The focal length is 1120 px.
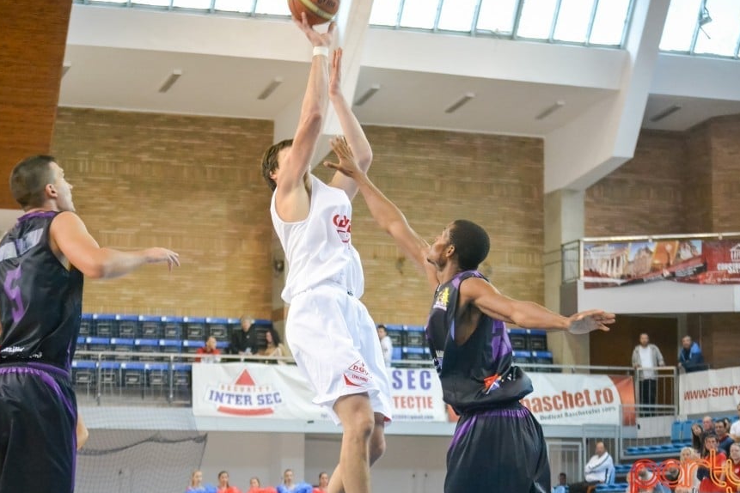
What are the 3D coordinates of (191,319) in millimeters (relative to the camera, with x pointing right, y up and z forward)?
(-4366, -1795, 27391)

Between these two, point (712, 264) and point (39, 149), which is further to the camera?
point (712, 264)

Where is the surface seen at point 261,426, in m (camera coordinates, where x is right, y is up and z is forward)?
(-2.25, -3.74, 23.29)

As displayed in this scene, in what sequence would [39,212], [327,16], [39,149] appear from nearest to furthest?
1. [39,212]
2. [327,16]
3. [39,149]

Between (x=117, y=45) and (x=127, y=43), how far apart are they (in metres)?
0.23

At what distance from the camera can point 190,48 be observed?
24740mm

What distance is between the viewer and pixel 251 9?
83.8ft

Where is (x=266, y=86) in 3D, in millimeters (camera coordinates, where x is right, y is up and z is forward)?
(-2495, 3845, 26953)

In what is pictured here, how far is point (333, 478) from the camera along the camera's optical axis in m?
6.73

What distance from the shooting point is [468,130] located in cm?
3095

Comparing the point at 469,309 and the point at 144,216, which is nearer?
the point at 469,309

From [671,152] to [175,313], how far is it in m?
14.5

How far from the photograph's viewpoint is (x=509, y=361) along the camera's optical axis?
631 centimetres

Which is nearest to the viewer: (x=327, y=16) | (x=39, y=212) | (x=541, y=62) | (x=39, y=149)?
(x=39, y=212)

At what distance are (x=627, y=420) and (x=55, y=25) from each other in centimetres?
1497

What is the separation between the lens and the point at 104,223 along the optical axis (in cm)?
2838

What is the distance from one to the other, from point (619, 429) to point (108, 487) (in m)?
11.3

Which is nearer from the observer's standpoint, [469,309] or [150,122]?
[469,309]

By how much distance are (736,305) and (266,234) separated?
12.0 metres

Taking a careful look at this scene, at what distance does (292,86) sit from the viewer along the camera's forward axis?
26.8 metres

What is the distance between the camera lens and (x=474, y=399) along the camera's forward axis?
6.24 metres

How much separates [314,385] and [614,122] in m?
22.2

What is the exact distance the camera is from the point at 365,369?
6563 mm
